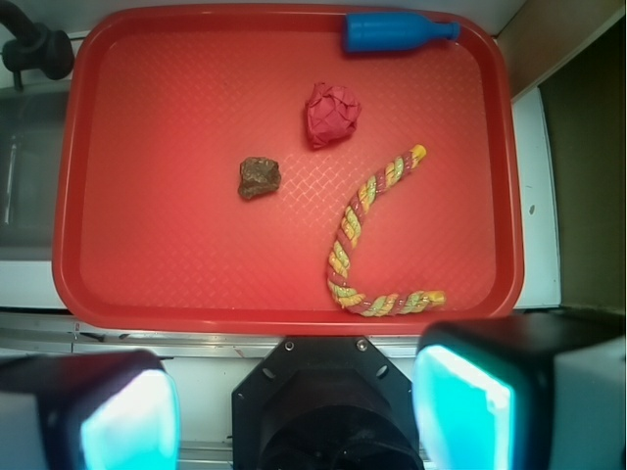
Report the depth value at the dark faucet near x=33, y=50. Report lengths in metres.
About 0.266 metres.

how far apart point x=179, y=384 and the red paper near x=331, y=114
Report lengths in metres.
It's about 0.266 metres.

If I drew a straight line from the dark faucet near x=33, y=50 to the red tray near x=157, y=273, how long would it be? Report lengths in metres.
That's roughly 0.237 metres.

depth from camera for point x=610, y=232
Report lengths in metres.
0.249 metres.

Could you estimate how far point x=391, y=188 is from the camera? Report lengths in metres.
That's 0.297 metres.

